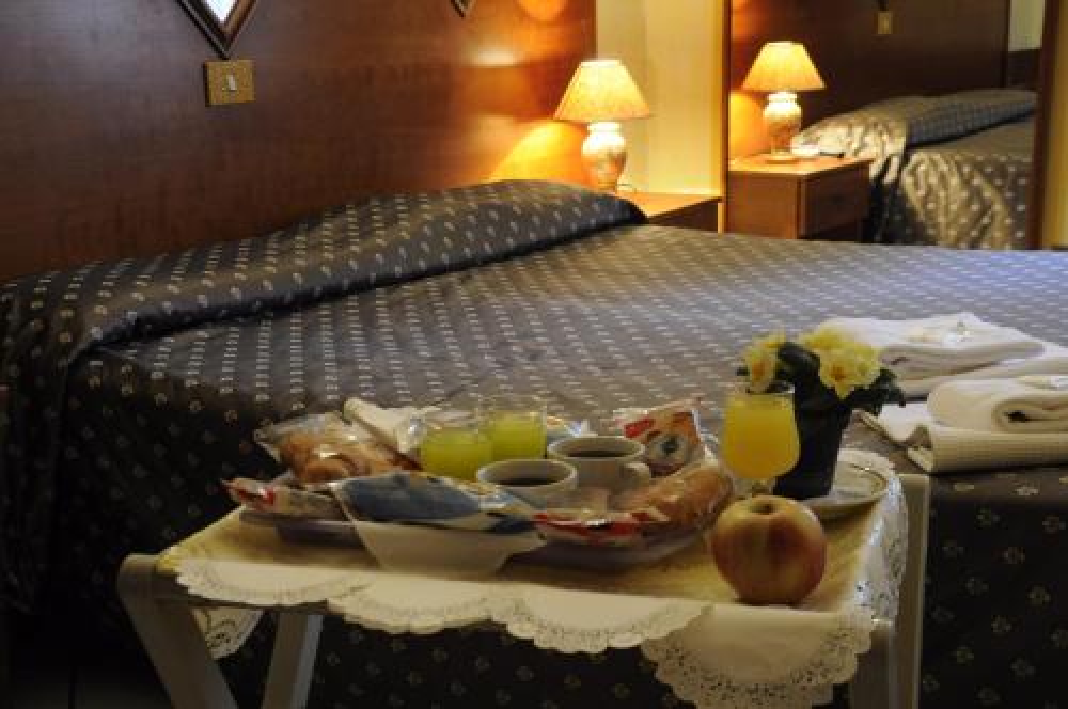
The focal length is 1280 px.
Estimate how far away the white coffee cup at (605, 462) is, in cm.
136.4
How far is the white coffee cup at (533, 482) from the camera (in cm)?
135.1
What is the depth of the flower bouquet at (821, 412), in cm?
135.7
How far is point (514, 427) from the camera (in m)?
1.415
